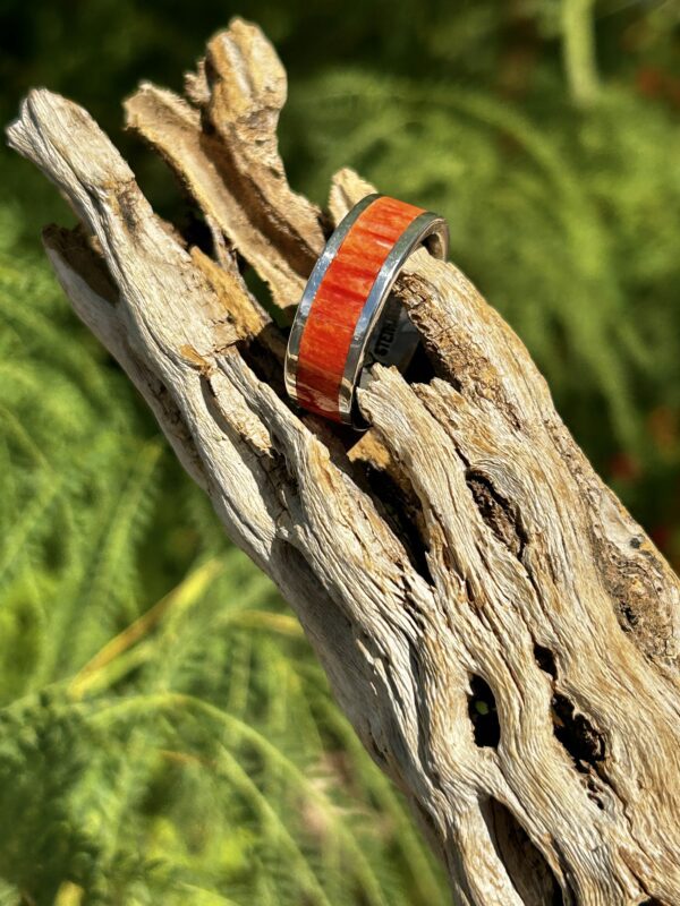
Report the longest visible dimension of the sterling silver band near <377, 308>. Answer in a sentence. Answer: It's about 2.1 centimetres long.
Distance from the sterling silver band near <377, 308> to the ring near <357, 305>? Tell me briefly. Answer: ~0.2 centimetres
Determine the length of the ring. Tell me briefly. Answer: About 2.1 centimetres, I think.
